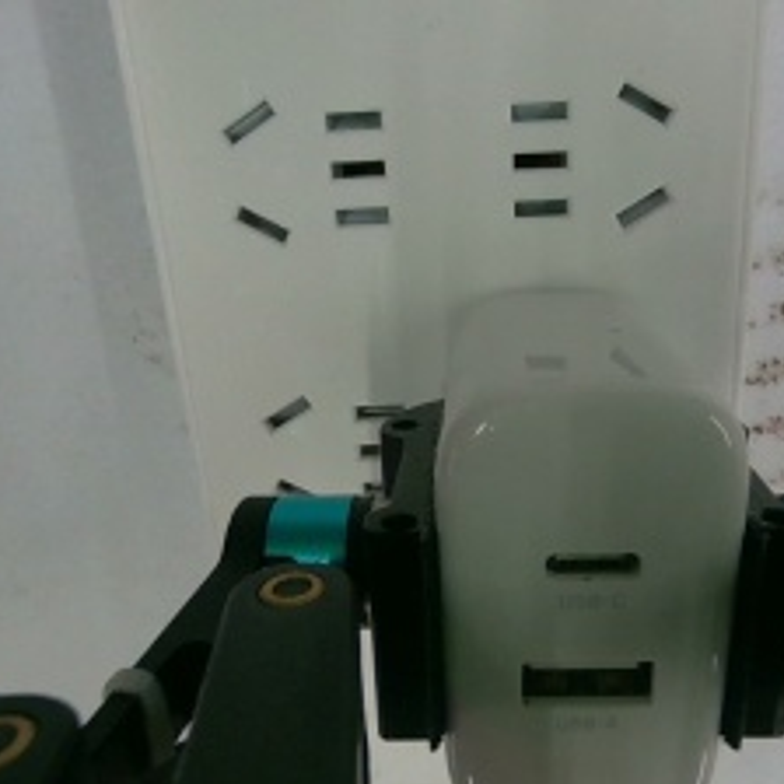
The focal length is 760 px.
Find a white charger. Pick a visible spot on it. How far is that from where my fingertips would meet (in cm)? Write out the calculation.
Where the fingertips would meet: at (538, 477), depth ~ 11.2 cm
White charger: at (589, 481), depth ~ 7.2 cm
Forward = object depth - fingertip depth = 7.2 - 11.2 = -4.0 cm
Right of the fingertips ~ 0.2 cm
Down from the fingertips ~ -0.3 cm
Distance = sqrt(forward**2 + right**2 + down**2) = sqrt((-4.0)**2 + 0.2**2 + (-0.3)**2) = 4.0 cm
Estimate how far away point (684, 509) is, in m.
0.073
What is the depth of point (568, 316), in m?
0.099
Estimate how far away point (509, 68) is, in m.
0.100
